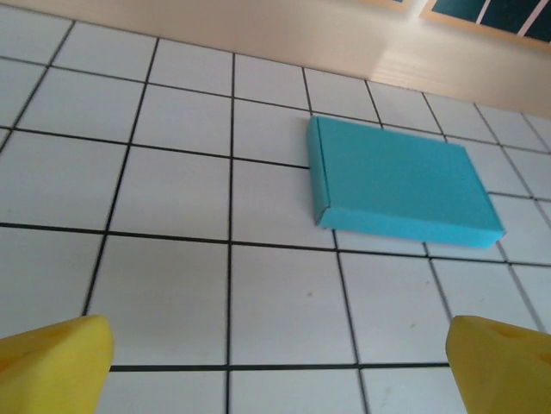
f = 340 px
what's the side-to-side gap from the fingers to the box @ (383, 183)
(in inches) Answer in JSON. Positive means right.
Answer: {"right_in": 4.2}
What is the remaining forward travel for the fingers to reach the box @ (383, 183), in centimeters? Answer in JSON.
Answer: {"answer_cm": 24.9}
